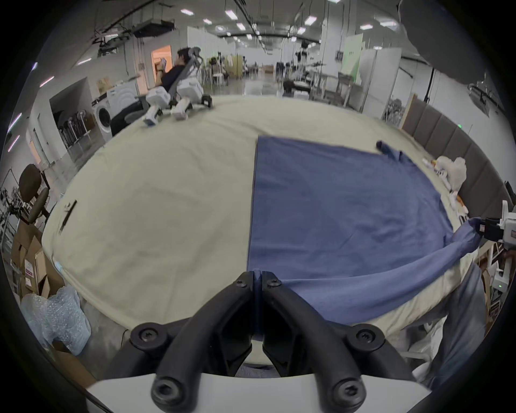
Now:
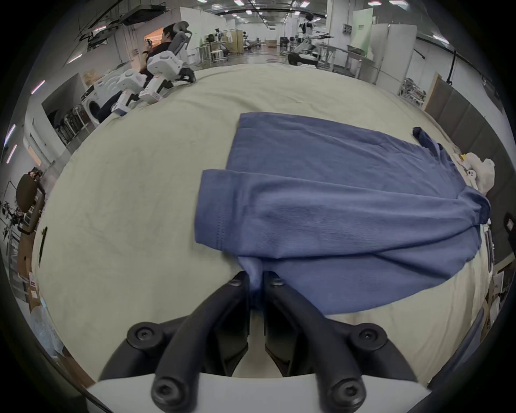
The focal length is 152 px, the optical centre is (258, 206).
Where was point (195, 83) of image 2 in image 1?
[213, 108]
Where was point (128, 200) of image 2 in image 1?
[190, 179]
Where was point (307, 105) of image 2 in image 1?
[300, 133]
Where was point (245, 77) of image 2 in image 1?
[254, 108]
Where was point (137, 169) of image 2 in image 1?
[192, 163]
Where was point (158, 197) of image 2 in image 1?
[218, 177]
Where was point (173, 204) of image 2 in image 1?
[230, 181]
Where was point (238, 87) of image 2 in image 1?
[252, 117]
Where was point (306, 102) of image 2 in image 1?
[300, 131]
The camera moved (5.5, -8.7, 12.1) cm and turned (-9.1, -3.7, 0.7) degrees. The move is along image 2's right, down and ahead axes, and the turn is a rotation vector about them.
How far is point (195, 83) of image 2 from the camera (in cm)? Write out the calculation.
Match in image 1: (213, 108)
Lens distortion: too large to triangulate
Estimated depth ≈ 40.6 cm
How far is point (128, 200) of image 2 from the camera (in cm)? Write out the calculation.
Match in image 1: (190, 179)
Lens distortion: too large to triangulate
Estimated depth ≈ 15.2 cm
